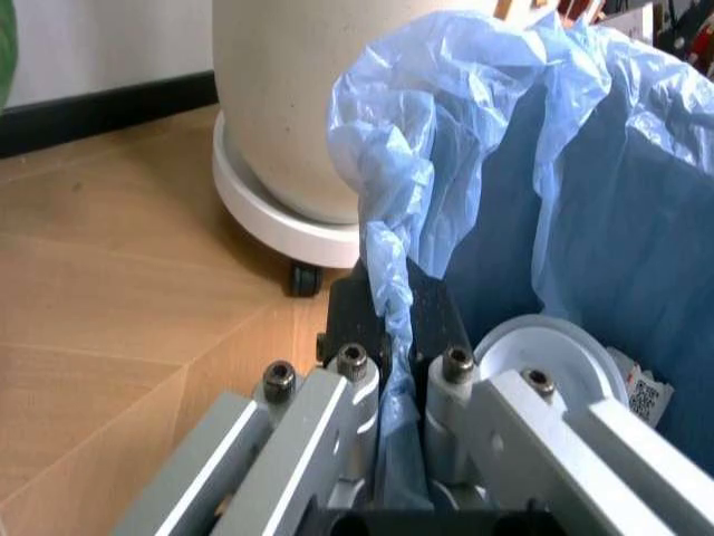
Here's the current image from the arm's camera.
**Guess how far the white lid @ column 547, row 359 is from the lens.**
I'd estimate 0.211 m.

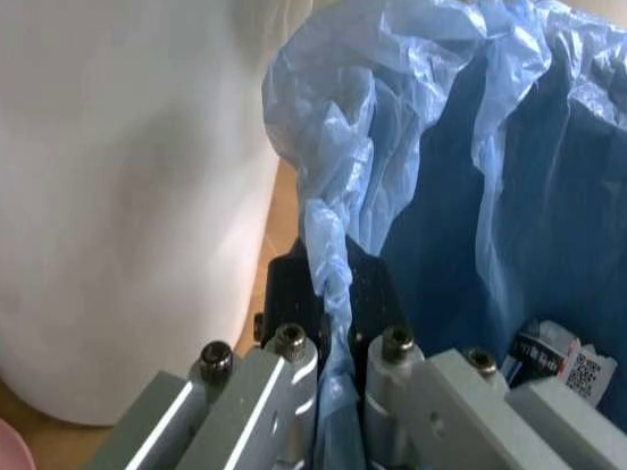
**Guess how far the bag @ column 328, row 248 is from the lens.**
I'd estimate 0.108 m.

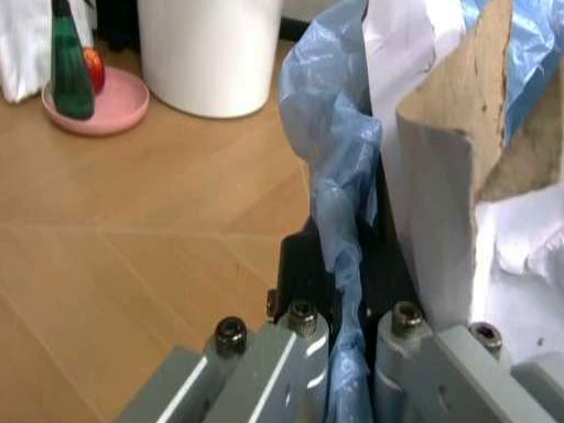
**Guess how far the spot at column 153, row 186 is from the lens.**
I'd estimate 0.728 m.

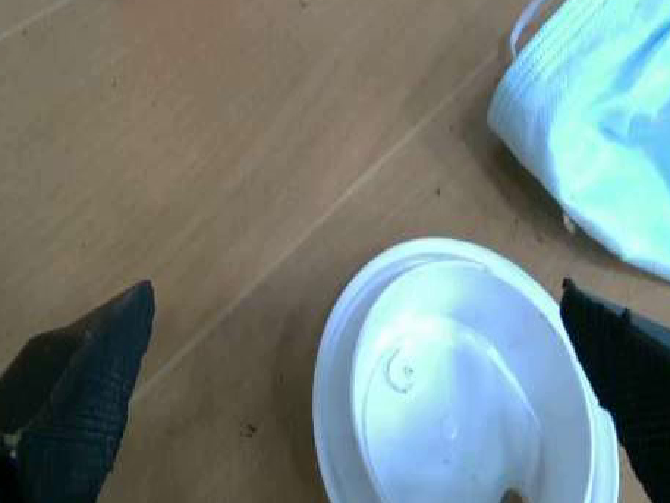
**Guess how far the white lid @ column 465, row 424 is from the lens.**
I'd estimate 0.178 m.

